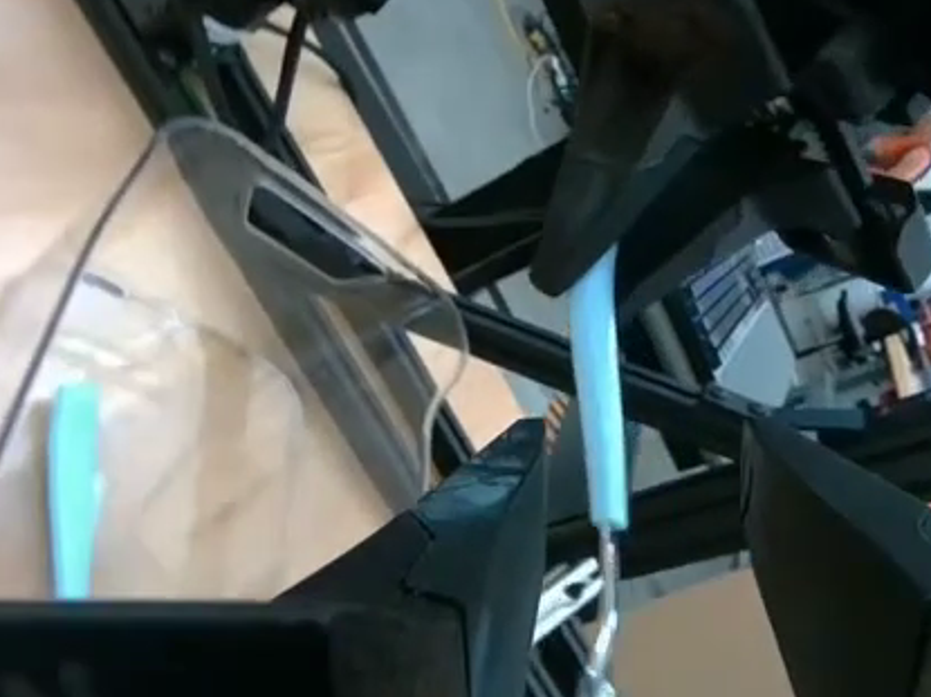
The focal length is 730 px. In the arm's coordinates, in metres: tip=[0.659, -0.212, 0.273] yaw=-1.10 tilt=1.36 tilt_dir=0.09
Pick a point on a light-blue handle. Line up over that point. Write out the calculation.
Light-blue handle: pixel (593, 294)
Spot straight below the gripper: left of the image
Gap right in the image ≈ 0.026 m
Gap up in the image ≈ 0.072 m
Image right, in the arm's axes = (cos(yaw), sin(yaw)) = (cos(-1.10), sin(-1.10)) = (0.454, -0.891)
Image up, in the arm's axes = (-sin(yaw), cos(yaw)) = (0.891, 0.454)
Move = gap right * image right + gap up * image up = 0.026 * (0.454, -0.891) + 0.072 * (0.891, 0.454) = (0.076, 0.010) m
New position = tip + move = (0.659, -0.212) + (0.076, 0.010) = (0.735, -0.202) m
Length of the move = sqrt(0.076^2 + 0.010^2) = 0.077 m
Lined up to begin with (within 0.02 m)? 0.077 >= 0.02, so no
